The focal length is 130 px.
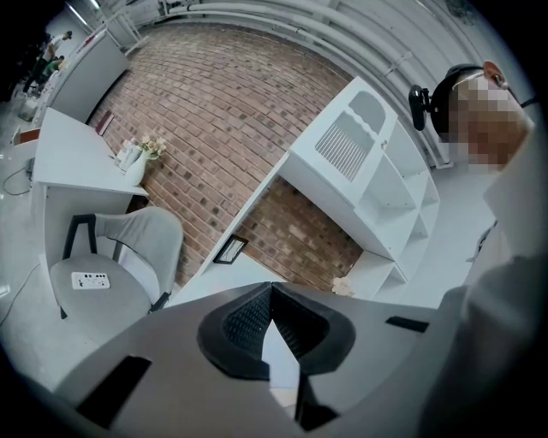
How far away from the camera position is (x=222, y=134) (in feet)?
2.084

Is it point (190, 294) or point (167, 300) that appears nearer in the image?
point (190, 294)

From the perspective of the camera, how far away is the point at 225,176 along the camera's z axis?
0.659m

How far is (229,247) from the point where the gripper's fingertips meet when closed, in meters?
0.472

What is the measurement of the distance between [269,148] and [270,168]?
0.385 ft

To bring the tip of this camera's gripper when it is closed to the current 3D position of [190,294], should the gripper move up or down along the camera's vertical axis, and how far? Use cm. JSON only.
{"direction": "down", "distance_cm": 15.0}

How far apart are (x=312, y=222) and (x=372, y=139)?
0.511m

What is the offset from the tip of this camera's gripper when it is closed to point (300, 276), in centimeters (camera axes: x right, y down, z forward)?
(17.0, 30.2, 63.7)

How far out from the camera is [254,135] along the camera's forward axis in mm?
656

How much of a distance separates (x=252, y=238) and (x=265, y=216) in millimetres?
138

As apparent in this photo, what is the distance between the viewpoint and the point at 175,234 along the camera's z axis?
1.707ft

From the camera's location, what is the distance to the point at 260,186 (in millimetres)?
379

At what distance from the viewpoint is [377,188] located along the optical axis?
62.2 cm

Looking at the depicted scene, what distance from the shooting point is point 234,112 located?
62.8 cm

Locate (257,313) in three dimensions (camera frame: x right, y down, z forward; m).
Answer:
(-0.010, 0.069, 0.081)

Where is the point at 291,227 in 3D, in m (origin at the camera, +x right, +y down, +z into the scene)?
(0.114, 0.049, 0.718)

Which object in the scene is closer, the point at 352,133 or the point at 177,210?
the point at 352,133

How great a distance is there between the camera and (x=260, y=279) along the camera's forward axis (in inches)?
25.10

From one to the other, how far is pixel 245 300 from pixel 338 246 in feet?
2.717

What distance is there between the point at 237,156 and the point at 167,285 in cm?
69.9

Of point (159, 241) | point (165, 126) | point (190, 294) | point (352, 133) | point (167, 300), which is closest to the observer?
point (190, 294)

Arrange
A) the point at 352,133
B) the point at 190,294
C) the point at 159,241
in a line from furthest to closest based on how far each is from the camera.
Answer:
the point at 159,241 > the point at 352,133 > the point at 190,294

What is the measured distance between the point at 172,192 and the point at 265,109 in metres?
0.736

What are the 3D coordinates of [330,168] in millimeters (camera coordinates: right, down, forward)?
(194, -167, 381)

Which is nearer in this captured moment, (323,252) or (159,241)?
(159,241)

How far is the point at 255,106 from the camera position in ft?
2.093

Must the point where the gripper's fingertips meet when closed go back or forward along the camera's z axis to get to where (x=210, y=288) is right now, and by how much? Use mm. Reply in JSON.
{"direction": "forward", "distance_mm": 251}
